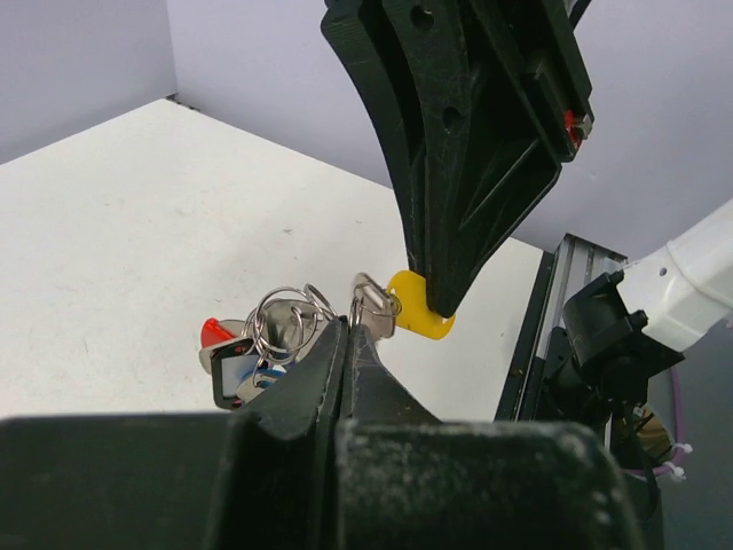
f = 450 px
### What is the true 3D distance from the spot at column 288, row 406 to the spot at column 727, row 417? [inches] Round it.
About 23 inches.

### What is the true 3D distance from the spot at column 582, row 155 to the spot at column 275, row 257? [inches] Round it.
About 17 inches.

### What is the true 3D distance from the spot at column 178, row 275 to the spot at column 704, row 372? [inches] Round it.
About 25 inches.

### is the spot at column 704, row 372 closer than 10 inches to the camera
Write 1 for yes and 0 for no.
0

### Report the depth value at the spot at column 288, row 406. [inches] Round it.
About 3 inches.

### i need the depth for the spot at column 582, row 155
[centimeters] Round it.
About 60 centimeters.

